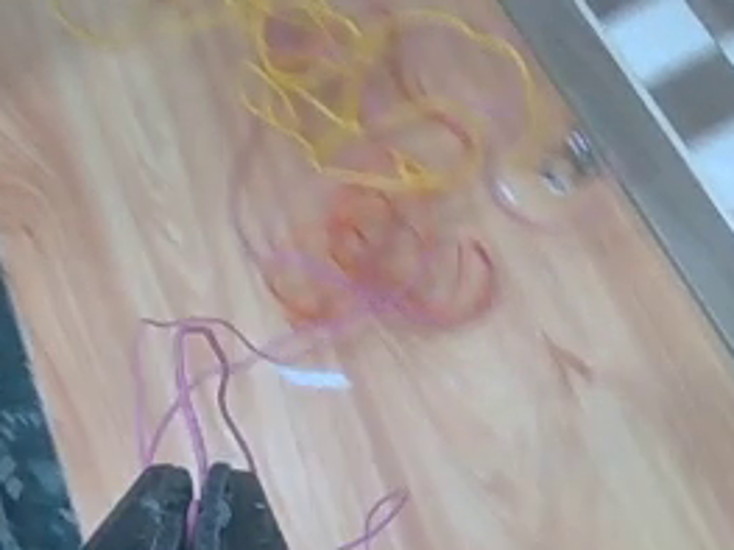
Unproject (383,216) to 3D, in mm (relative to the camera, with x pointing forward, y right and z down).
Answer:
(494, 5, -23)

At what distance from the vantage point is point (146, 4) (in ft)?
1.839

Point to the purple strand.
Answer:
(193,364)

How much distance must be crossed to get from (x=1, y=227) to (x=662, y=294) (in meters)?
0.286

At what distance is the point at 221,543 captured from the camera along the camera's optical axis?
111 millimetres

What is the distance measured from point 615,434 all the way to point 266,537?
13.49 inches

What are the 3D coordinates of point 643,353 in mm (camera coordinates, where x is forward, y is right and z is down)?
(451, 99, 29)

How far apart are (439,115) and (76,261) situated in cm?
16.8

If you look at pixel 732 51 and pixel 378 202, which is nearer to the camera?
pixel 732 51

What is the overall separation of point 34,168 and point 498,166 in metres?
0.210

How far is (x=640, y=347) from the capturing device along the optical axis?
0.452m

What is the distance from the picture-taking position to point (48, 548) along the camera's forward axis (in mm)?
478

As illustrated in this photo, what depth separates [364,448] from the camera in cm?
46.0

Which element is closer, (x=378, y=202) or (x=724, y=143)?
(x=724, y=143)

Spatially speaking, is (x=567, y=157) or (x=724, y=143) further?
(x=567, y=157)

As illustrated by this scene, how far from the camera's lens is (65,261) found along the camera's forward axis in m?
0.520

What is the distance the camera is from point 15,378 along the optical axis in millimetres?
510

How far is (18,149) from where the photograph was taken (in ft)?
1.795
